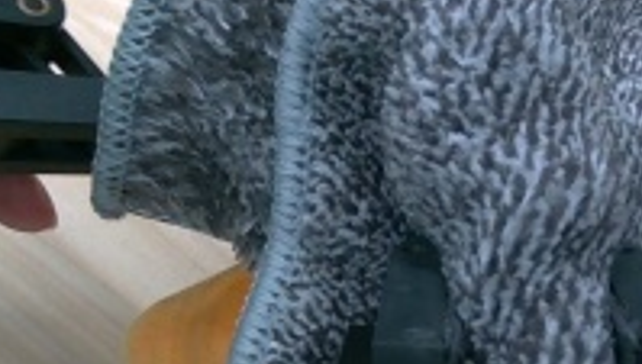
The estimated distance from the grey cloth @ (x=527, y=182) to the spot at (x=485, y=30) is 0.018 meters.
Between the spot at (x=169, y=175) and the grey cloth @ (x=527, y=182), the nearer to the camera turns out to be the grey cloth @ (x=527, y=182).
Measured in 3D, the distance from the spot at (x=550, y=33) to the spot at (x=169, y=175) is 0.057 meters.
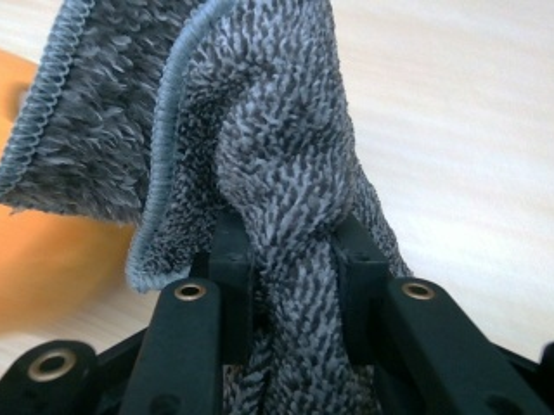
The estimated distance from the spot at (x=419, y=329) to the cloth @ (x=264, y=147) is 0.043 meters.
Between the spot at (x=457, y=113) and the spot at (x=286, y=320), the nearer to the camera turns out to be the spot at (x=286, y=320).
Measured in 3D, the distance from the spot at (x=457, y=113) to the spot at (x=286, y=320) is 0.210 meters.
